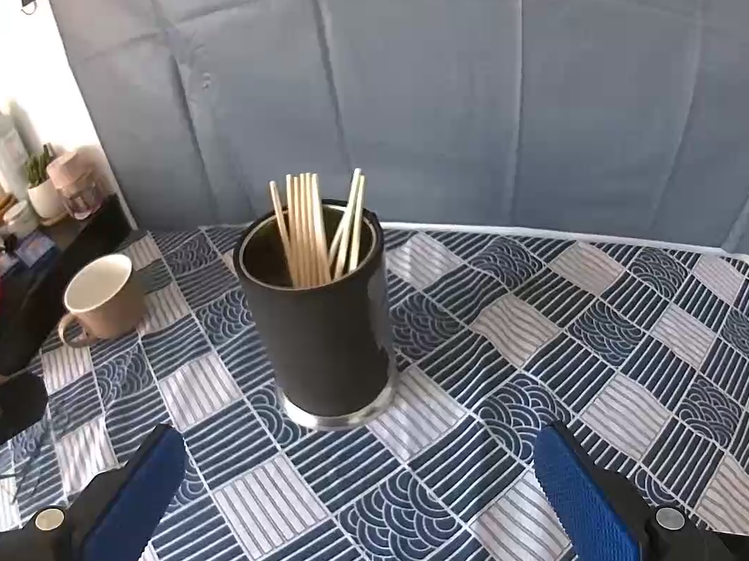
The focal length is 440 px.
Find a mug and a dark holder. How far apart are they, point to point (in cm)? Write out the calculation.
Mug: pixel (102, 312), depth ≈ 44.2 cm
Dark holder: pixel (325, 337), depth ≈ 30.3 cm
Offset in the image plane ≈ 27.2 cm
Depth offset = 44.2 − 30.3 = 13.9 cm
Distance = √(offset in the image plane² + depth offset²) = √(27.2² + 13.9²) = 30.5 cm
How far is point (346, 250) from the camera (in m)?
0.331
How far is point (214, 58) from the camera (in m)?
0.441
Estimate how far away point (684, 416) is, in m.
0.329
